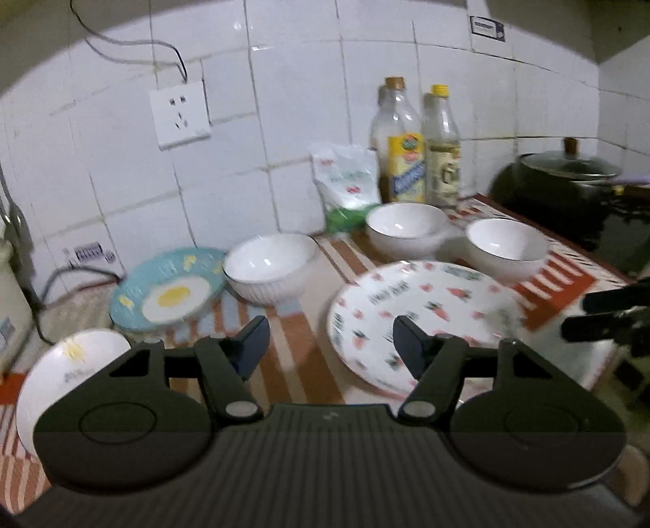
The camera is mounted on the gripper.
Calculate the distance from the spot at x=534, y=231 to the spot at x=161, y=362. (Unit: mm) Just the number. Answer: 439
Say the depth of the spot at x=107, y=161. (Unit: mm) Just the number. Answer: 381
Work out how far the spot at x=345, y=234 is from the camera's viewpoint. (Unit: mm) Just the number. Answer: 523
